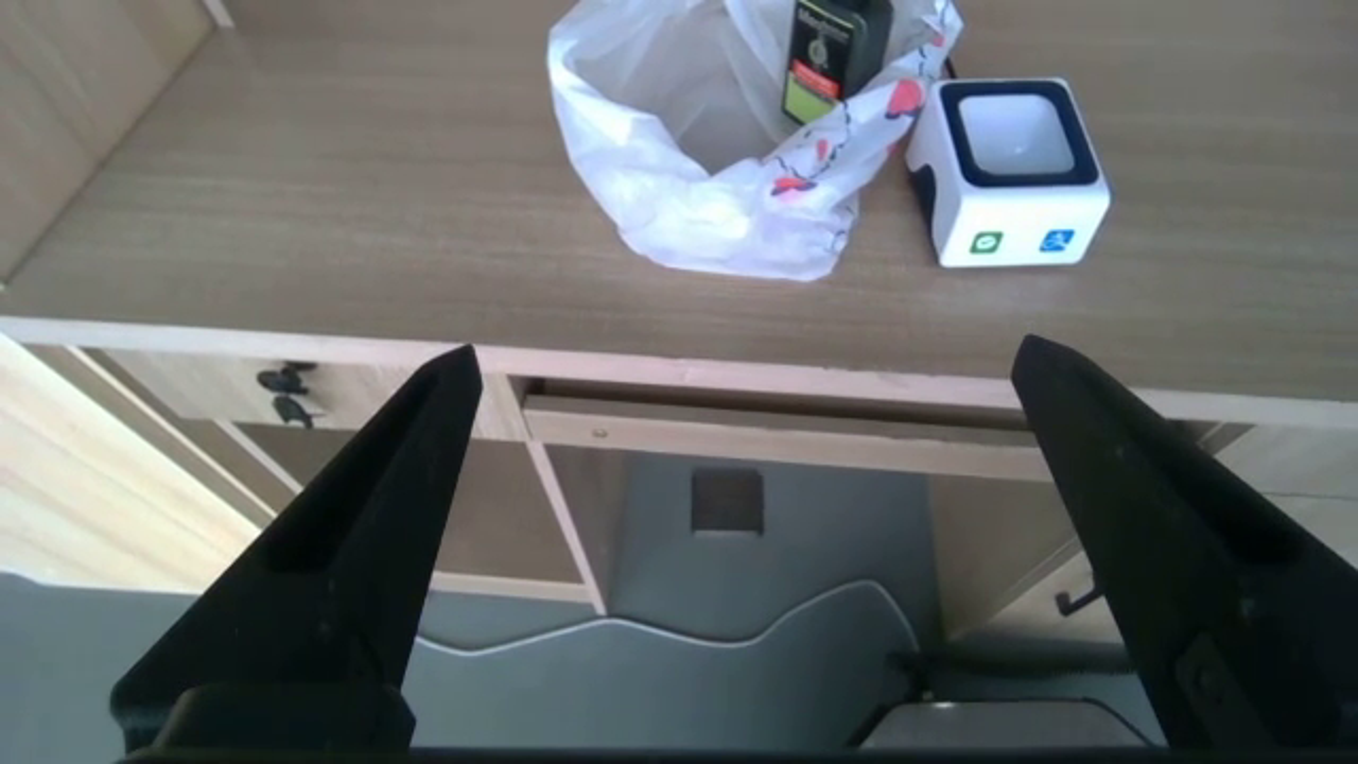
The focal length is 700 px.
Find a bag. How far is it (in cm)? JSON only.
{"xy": [724, 187], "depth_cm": 37.9}
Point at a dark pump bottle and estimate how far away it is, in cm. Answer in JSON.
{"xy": [841, 39], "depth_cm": 44.5}
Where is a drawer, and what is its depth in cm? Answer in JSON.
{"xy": [209, 389], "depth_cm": 50.6}
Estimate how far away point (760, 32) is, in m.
0.538
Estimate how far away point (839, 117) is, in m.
0.426
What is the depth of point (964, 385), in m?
0.406
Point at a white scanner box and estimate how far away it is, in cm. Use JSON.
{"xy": [1002, 162], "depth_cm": 41.7}
